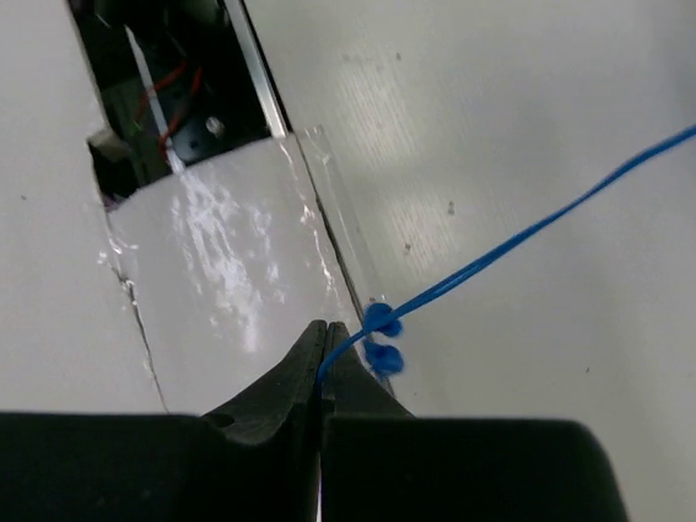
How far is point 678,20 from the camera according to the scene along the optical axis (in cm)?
34.1

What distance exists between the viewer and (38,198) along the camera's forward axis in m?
0.36

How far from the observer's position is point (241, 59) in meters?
0.36

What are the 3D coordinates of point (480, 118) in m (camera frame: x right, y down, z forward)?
(0.094, -0.101, 0.344)

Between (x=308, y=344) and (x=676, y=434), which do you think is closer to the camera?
(x=308, y=344)

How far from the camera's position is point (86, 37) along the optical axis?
366 mm

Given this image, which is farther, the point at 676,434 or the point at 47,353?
the point at 47,353

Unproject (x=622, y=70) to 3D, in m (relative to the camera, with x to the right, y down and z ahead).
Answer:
(0.194, -0.135, 0.341)

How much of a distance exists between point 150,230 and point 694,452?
0.40m

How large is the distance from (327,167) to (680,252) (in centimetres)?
25.1

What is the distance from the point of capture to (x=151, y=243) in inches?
13.63

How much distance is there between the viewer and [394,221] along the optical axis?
1.121 feet

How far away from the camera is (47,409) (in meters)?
0.34

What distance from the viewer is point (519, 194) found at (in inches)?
13.30

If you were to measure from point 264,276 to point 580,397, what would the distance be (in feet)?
0.76

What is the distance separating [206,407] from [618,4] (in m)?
0.41

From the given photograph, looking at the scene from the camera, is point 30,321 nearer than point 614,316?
No

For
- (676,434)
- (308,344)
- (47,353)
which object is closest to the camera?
(308,344)

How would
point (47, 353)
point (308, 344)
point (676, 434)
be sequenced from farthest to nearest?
point (47, 353) → point (676, 434) → point (308, 344)

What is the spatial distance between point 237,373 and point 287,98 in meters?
0.20

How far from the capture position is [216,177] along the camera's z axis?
0.35 metres

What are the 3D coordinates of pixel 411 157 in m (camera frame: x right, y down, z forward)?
(0.045, -0.073, 0.345)

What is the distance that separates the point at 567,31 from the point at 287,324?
0.947 ft
